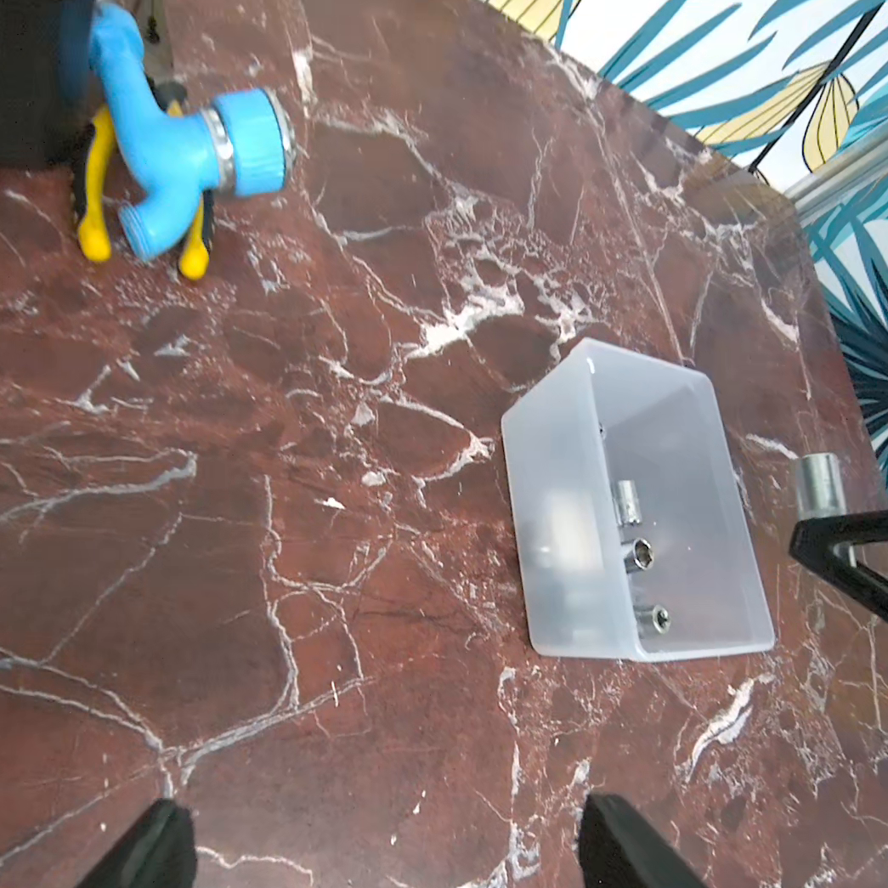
EE vertical move in image to aim at the blue hose nozzle: up
the box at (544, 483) sideways distance from gripper (centimetres): 8.3 right
depth reading for the blue hose nozzle (centimetres): 23.6
forward reach from the fingertips to the box (centimetres): 20.6
